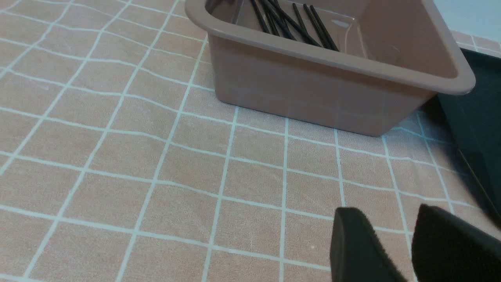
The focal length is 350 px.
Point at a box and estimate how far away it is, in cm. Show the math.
Position in the image: (313, 89)
Edge pixels: (213, 68), (470, 68)
Apparent size = 470 − 213 = 257 px
Real size ≈ 21.6 cm
Distance from the camera = focal length × real size / apparent size = 350 × 21.6 / 257 = 29.4 cm
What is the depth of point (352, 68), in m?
0.271
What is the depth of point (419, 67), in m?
0.347
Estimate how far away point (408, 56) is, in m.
0.373
